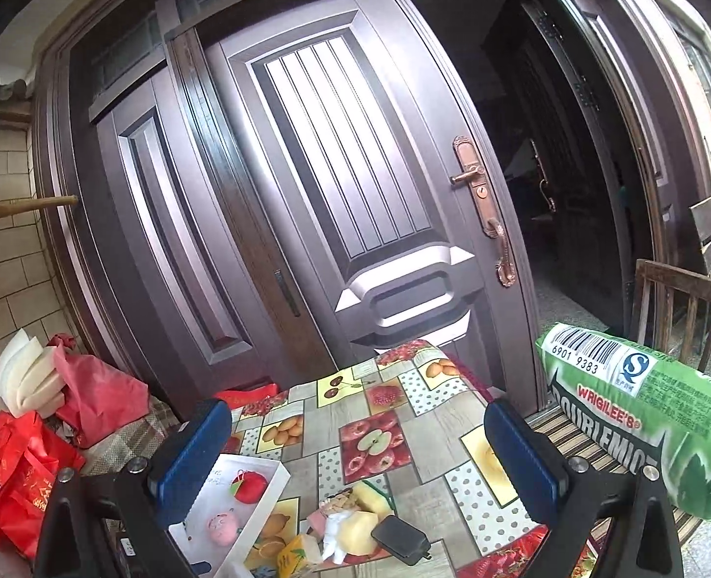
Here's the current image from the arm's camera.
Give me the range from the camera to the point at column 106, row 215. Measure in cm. 85 cm
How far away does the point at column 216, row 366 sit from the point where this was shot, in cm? 106 cm
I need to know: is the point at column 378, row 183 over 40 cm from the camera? yes
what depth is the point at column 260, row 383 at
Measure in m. 1.08 m
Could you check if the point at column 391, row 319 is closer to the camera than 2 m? yes
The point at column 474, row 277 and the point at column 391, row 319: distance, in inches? 13 in
